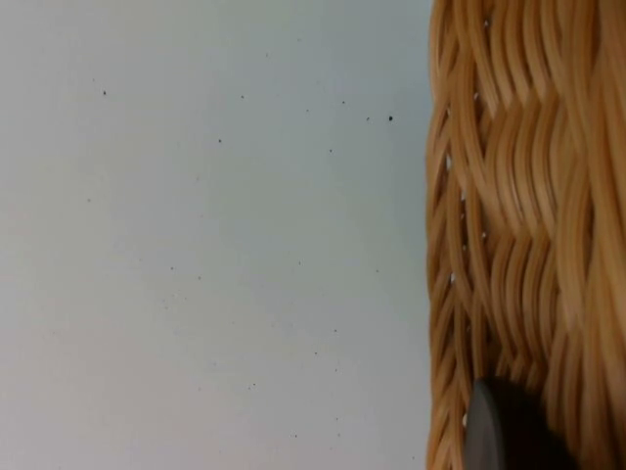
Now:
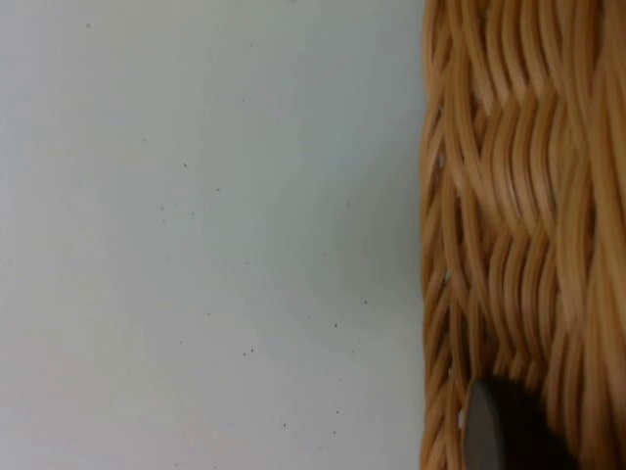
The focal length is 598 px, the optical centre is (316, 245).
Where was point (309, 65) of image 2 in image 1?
[248, 184]
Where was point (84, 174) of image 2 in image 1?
[116, 297]
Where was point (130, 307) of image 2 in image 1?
[165, 377]
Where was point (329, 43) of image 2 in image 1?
[258, 167]
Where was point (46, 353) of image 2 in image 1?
[117, 420]
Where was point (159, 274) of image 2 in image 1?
[180, 350]
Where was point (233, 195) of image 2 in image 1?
[218, 284]
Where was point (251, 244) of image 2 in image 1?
[239, 314]
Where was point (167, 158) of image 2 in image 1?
[167, 272]
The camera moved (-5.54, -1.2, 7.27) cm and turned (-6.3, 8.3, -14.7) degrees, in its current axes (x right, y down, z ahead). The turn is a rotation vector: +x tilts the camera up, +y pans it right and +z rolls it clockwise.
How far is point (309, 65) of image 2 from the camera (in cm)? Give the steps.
In image 1: (248, 184)
Lens distortion: small
Corrected for the turn = (248, 184) rotated by (6.3, -8.3, 14.7) degrees = (184, 87)
Disparity in x = 184 - 309 = -125 px
Pixels from centre = 184 - 316 = -132 px
Depth = (focal length * move right - pixels from centre * move ahead) / disparity = (598 * (-5.54) - (-132) * 7.27) / (-125) = (-3312.92 - (-959.64)) / (-125) = -2353.28 / (-125) = 18.8 cm
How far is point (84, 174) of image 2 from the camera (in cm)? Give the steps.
In image 1: (116, 297)
Lens distortion: small
Corrected for the turn = (116, 297) rotated by (6.3, -8.3, 14.7) degrees = (16, 166)
Disparity in x = 16 - 84 = -68 px
Pixels from centre = 16 - 316 = -300 px
Depth = (focal length * move right - pixels from centre * move ahead) / disparity = (598 * (-5.54) - (-300) * 7.27) / (-68) = (-3312.92 - (-2181)) / (-68) = -1131.92 / (-68) = 16.6 cm
